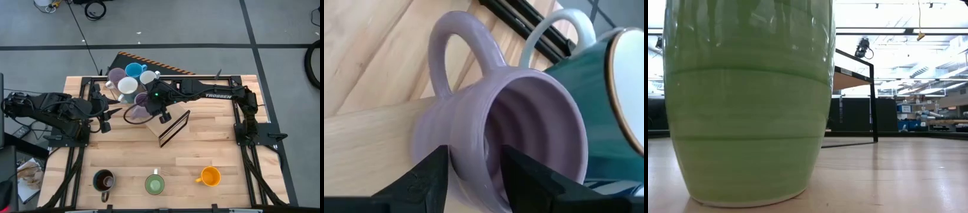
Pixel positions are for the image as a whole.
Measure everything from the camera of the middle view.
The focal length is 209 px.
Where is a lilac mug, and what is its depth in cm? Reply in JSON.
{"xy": [509, 122], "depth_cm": 15.0}
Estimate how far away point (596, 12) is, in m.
2.20
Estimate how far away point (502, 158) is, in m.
0.10
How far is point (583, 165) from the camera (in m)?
0.12
